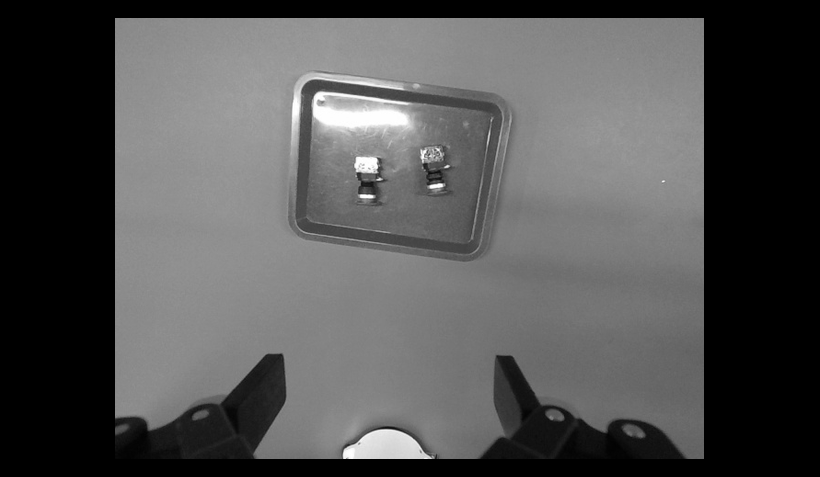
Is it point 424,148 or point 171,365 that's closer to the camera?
Point 424,148.

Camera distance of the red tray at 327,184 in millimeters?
600 mm.

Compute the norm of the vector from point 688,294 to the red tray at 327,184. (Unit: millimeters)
656 mm.

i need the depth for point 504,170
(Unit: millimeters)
581 mm.

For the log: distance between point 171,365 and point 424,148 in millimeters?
655 mm.

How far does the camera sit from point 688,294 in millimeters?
620 mm.

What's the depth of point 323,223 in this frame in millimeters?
617 mm.

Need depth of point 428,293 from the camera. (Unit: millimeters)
643 mm.

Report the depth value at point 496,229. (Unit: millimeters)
607 mm.

